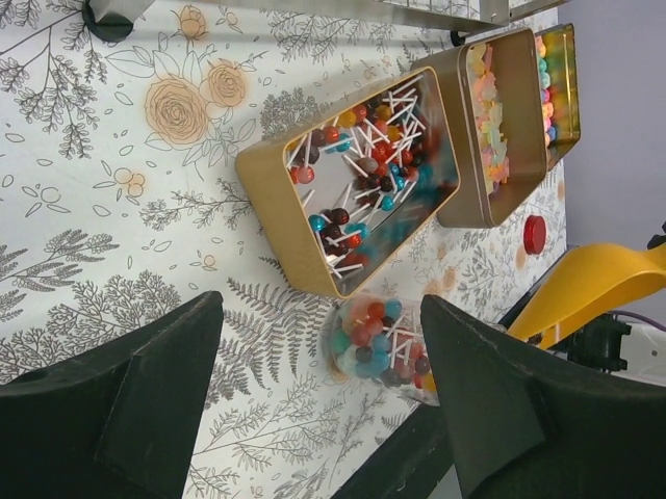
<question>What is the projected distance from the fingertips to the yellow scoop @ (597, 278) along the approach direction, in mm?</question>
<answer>approximately 70mm</answer>
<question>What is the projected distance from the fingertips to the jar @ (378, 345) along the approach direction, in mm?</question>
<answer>approximately 61mm</answer>
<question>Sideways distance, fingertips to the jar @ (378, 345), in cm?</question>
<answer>right 4.1cm</answer>
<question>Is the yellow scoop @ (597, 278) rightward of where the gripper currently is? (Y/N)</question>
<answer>Y</answer>
